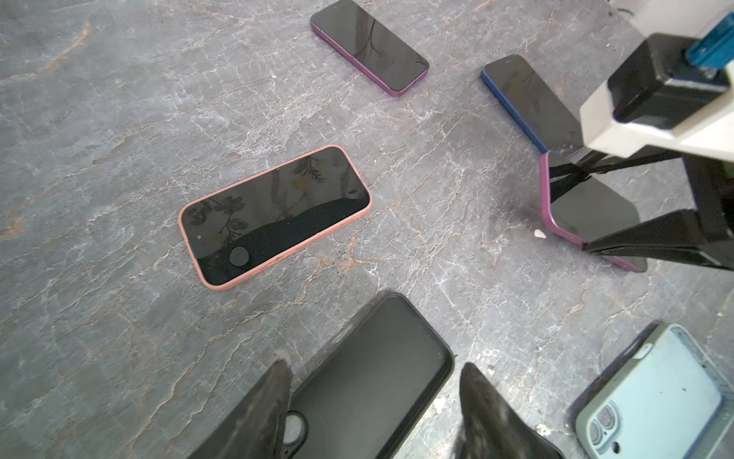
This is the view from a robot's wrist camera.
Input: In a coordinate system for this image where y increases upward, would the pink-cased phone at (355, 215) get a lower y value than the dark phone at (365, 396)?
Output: No.
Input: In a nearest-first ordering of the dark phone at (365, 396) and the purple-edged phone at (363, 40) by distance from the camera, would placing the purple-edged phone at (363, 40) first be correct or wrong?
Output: Wrong.
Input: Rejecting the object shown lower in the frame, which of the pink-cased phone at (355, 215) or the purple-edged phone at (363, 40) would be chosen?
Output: The purple-edged phone.
